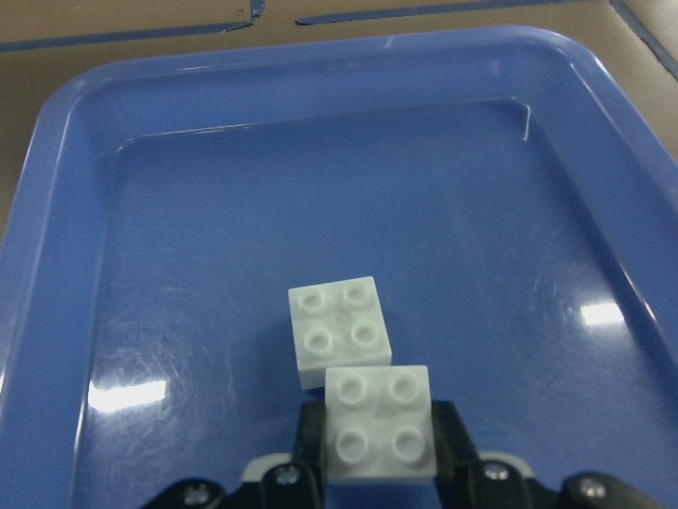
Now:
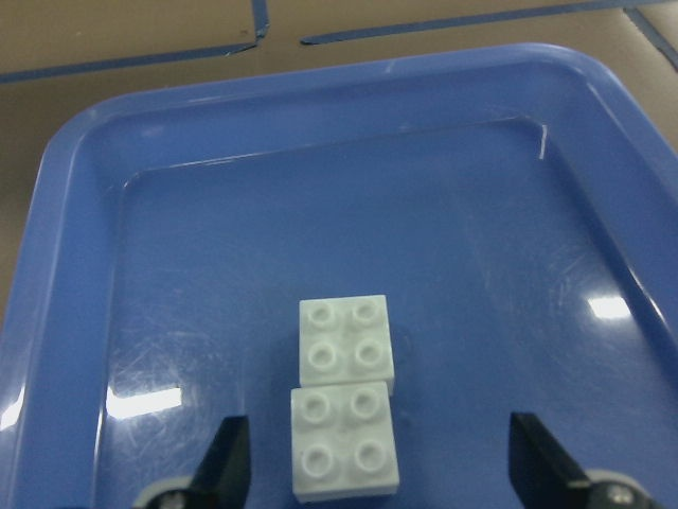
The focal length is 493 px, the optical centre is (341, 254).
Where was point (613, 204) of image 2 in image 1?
[593, 181]
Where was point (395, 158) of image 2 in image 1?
[385, 133]
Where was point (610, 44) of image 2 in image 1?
[597, 33]
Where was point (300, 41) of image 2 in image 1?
[295, 22]
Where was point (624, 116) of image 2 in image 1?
[606, 97]
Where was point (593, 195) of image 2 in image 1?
[574, 174]
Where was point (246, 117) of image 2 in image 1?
[240, 87]
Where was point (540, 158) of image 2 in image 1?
[525, 140]
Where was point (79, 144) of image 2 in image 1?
[75, 106]
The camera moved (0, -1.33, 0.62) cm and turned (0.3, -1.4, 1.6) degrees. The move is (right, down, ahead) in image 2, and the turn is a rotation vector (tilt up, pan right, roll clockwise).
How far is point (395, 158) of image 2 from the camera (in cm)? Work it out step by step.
Same point in image 1: (385, 133)
Lens distortion: small
Without the rotation = (385, 133) rotated by (-0.3, 1.4, -1.6) degrees = (394, 134)
Shift in y = 134 − 158 = -24 px
Pixels from centre = 134 − 254 = -120 px
Depth = (focal length × move down − pixels from centre × move ahead) ÷ shift = (493 × (-1.33) − (-120) × 0.62) ÷ (-24) = (-655.69 − (-74.4)) ÷ (-24) = -581.29 ÷ (-24) = 24.2 cm
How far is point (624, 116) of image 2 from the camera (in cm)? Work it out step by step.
Same point in image 1: (606, 97)
Lens distortion: small
Without the rotation = (606, 97) rotated by (-0.3, 1.4, -1.6) degrees = (617, 90)
Shift in y = 90 − 116 = -26 px
Pixels from centre = 90 − 254 = -164 px
Depth = (focal length × move down − pixels from centre × move ahead) ÷ shift = (493 × (-1.33) − (-164) × 0.62) ÷ (-26) = (-655.69 − (-101.68)) ÷ (-26) = -554.01 ÷ (-26) = 21.3 cm
